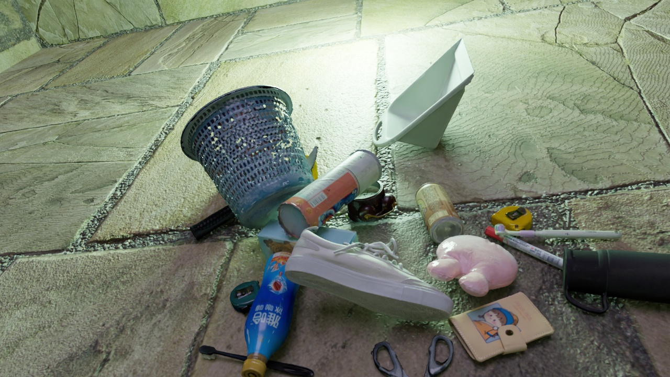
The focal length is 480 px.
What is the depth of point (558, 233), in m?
0.755
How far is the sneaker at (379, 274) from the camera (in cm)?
69.5
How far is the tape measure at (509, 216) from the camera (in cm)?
81.7
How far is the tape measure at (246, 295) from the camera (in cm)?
78.7
